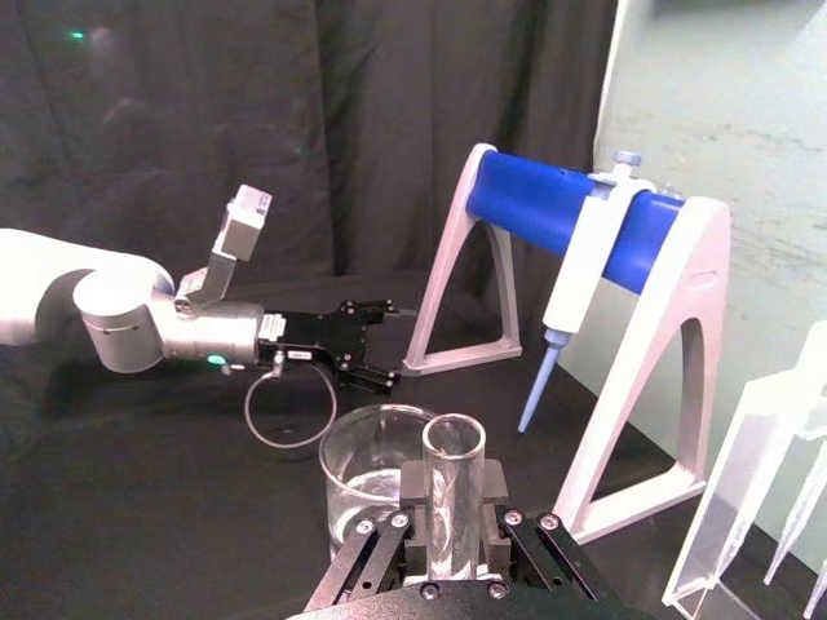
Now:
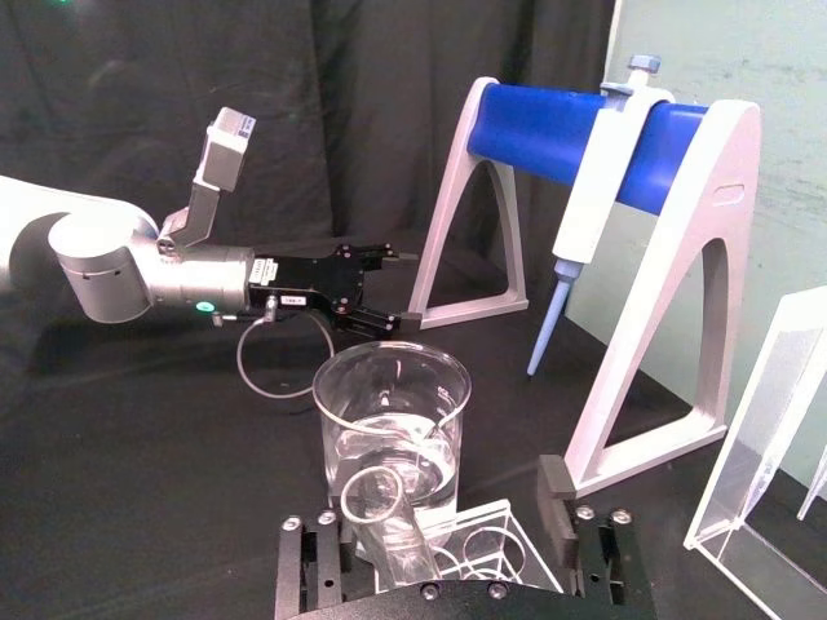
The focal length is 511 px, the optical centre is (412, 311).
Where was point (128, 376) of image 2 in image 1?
[138, 419]
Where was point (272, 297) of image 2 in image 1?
[279, 352]
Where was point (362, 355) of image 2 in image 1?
[364, 417]
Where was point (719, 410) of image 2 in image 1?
[698, 467]
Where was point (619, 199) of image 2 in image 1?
[605, 275]
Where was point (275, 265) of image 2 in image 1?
[283, 321]
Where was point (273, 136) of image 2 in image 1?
[281, 181]
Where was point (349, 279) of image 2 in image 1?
[352, 336]
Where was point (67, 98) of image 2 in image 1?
[87, 145]
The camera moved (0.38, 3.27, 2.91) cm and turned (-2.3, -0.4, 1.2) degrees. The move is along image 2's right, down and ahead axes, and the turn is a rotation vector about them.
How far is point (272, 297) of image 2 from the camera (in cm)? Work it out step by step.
Same point in image 1: (279, 352)
Lens distortion: small
With the camera's turn undone = (279, 352) rotated by (2.3, 0.4, -1.2) degrees = (284, 334)
Parallax in y = 334 - 297 = 37 px
Pixels from centre = 334 - 311 = 23 px
Depth = (focal length * move down - pixels from centre * move ahead) / parallax = (511 * 3.27 - 23 * 2.91) / 37 = (1670.97 - 66.93) / 37 = 1604.04 / 37 = 43.4 cm
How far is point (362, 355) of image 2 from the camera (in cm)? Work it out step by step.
Same point in image 1: (364, 417)
Lens distortion: small
With the camera's turn undone = (364, 417) rotated by (2.3, 0.4, -1.2) degrees = (370, 397)
Parallax in y = 397 - 355 = 42 px
Pixels from centre = 397 - 311 = 86 px
Depth = (focal length * move down - pixels from centre * move ahead) / parallax = (511 * 3.27 - 86 * 2.91) / 42 = (1670.97 - 250.26) / 42 = 1420.71 / 42 = 33.8 cm
